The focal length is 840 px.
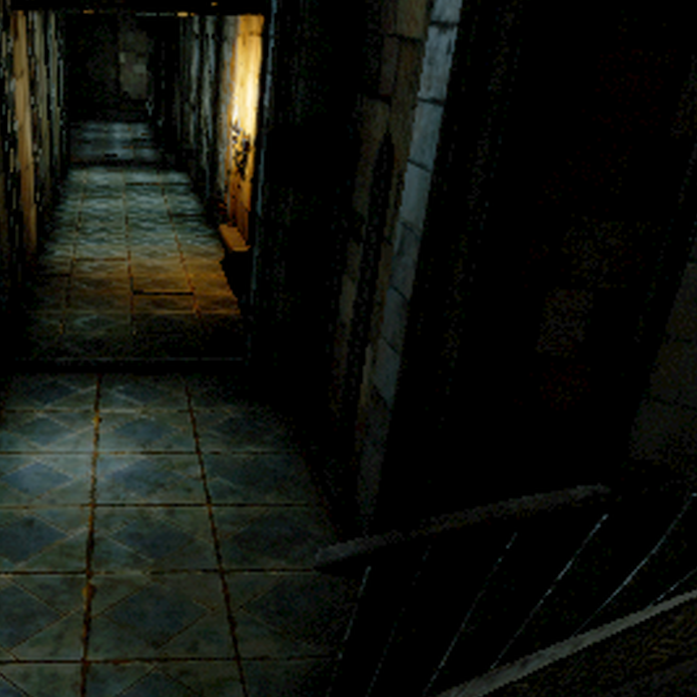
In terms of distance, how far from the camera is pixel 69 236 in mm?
15100

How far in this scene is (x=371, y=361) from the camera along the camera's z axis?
6802mm

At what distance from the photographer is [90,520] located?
239 inches

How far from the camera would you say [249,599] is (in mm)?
5428

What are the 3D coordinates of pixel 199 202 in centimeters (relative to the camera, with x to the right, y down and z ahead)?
(-339, -309, 1893)

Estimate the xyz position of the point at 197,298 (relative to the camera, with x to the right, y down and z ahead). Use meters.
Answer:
(-2.23, -0.67, 12.14)

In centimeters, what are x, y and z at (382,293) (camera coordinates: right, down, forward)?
(19, -36, 664)

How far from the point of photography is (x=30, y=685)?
4.31 metres

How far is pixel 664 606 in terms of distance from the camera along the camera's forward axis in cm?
280

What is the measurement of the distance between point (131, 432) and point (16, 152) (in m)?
4.87

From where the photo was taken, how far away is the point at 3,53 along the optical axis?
978 centimetres

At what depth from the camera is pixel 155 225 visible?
16339mm

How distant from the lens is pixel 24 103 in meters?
12.0
